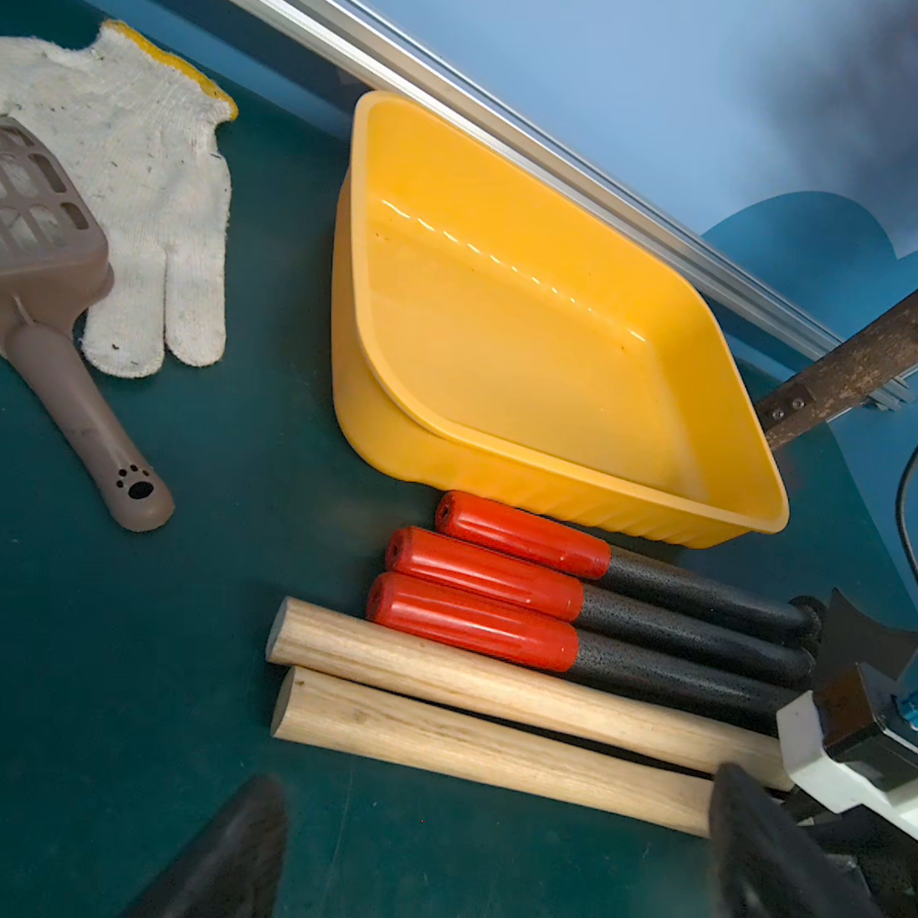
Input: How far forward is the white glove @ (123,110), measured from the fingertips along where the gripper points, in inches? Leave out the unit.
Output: 10.8
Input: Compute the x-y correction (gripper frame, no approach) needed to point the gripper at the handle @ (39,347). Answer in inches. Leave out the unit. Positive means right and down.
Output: (-6.9, -1.1)
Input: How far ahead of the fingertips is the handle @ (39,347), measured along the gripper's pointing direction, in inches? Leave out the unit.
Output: 5.9
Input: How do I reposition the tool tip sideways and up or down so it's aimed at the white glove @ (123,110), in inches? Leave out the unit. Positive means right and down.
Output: (-7.6, -4.3)
